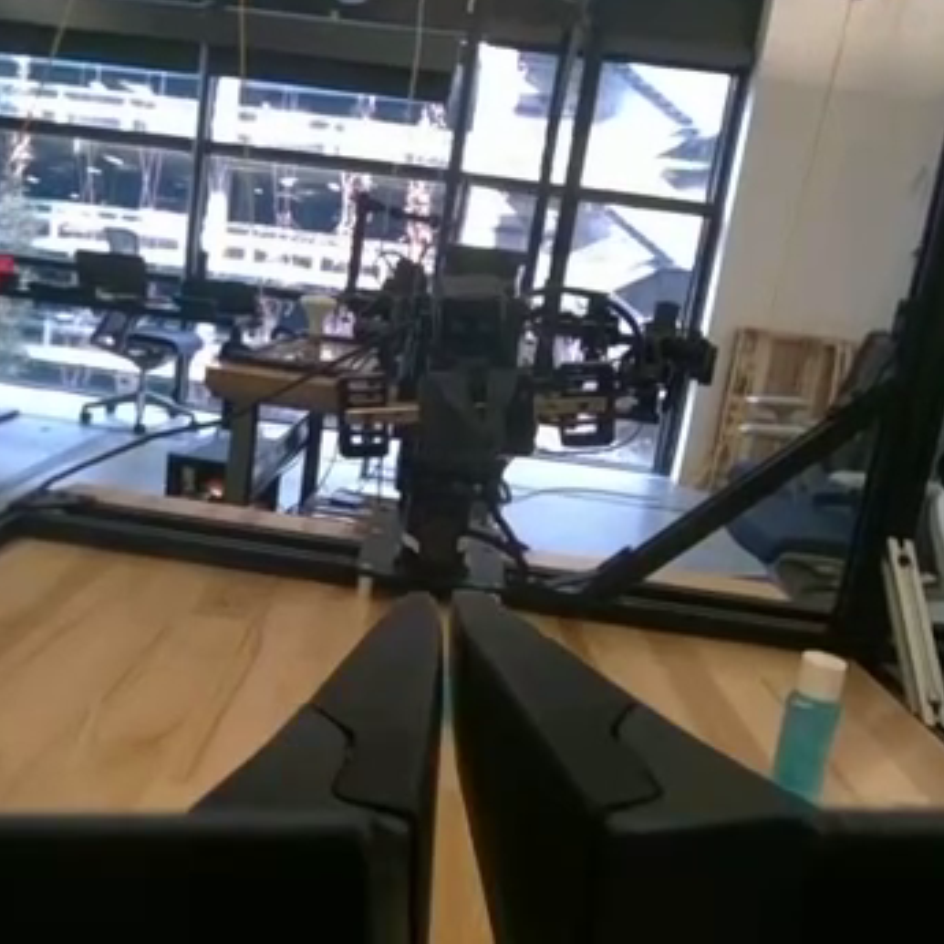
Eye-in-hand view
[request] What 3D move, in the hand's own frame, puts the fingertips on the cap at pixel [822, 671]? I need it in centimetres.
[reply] right 23.2, then down 21.3, then forward 31.1
